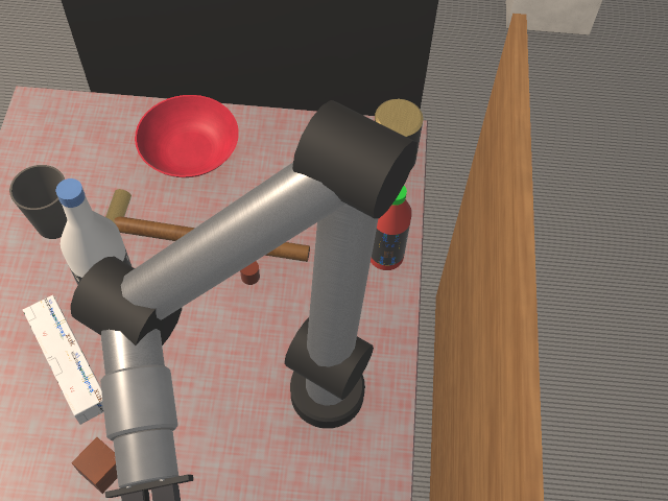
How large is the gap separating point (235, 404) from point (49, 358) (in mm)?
262

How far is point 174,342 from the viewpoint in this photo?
1246 millimetres

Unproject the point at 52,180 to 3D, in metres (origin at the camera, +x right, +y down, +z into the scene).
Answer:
(-0.420, -0.105, 1.297)

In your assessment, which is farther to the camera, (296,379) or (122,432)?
(296,379)

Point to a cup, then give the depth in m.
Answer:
[40,194], 1.319 m

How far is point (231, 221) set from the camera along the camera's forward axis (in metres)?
0.813

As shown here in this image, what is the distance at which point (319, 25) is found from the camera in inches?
66.30

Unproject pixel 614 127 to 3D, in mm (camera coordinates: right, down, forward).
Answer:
(740, -324, 2294)

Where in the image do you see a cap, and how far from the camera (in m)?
(251, 273), 1.273 m

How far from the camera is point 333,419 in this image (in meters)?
1.159

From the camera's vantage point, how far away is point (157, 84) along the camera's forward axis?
1.874m

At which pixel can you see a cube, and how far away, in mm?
(97, 464), 1109 mm

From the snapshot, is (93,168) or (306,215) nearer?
(306,215)

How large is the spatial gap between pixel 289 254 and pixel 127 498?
1.740 ft

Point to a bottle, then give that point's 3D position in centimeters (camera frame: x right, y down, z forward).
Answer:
(392, 234), at (8.3, -2.3, 122.5)

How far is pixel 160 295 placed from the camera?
85.9 cm

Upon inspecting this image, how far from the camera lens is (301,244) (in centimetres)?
130.8

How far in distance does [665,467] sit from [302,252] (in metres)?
1.023

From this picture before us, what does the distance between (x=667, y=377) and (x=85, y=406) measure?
4.361 feet

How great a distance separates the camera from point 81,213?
3.407 ft

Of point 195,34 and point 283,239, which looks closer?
point 283,239
